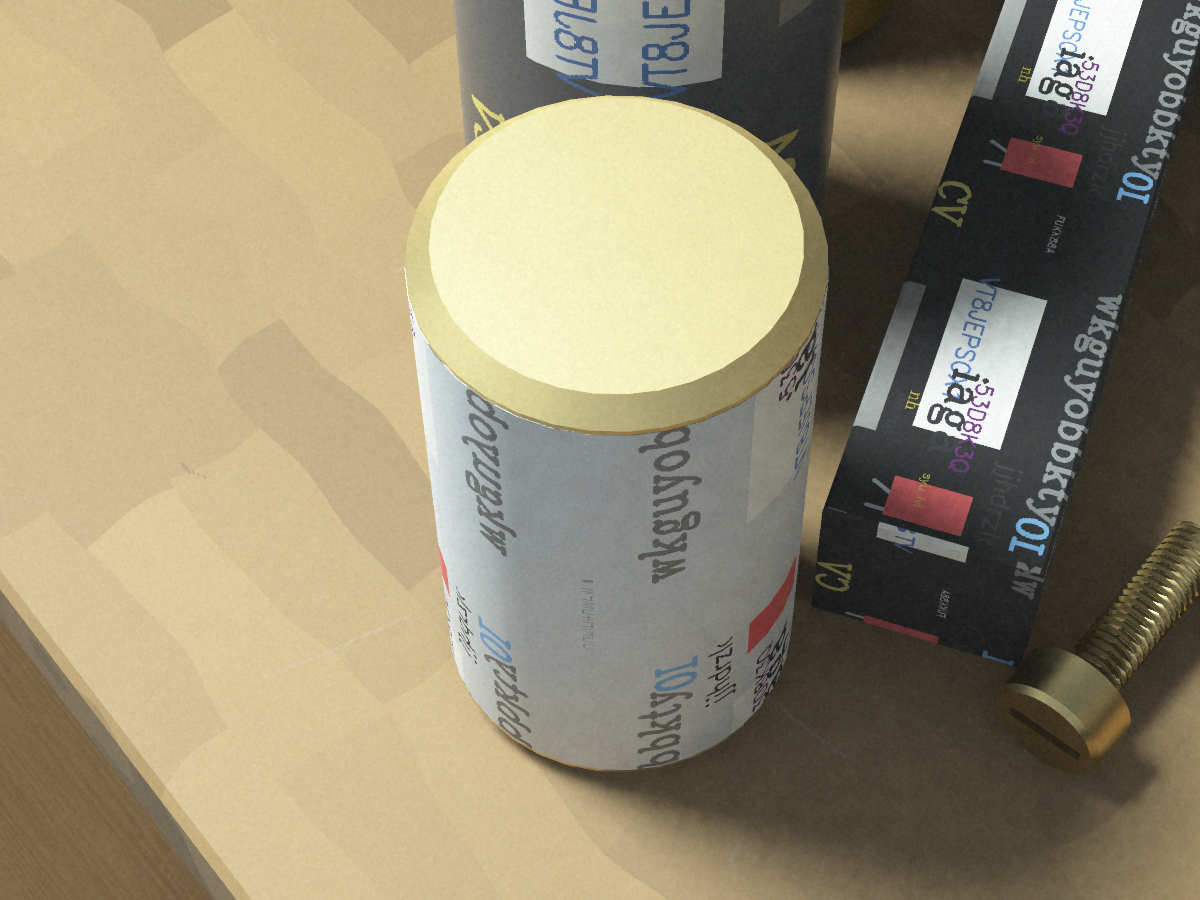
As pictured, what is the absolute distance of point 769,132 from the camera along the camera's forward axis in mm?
460

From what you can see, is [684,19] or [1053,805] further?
[1053,805]

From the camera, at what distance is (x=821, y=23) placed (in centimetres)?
45.0

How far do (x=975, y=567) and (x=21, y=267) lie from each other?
21.8 cm

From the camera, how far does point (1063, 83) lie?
0.520 m

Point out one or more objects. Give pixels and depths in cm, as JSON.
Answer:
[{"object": "can", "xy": [618, 421], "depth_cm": 37.6}]

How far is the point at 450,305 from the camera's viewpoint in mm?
384

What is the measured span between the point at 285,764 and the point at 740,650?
0.303ft

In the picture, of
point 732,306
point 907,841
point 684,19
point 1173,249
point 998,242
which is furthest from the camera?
point 1173,249

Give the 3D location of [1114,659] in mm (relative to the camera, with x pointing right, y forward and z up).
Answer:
(95, 469, -39)

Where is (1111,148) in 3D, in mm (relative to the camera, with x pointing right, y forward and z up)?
(103, 510, 61)

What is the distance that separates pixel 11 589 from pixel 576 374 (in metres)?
0.171

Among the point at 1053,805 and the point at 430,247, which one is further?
the point at 1053,805

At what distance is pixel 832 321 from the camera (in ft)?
1.748

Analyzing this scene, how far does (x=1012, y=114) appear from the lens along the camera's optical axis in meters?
0.516

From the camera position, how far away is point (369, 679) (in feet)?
1.598

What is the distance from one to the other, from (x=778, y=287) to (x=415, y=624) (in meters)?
0.138

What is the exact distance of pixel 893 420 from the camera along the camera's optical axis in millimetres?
475
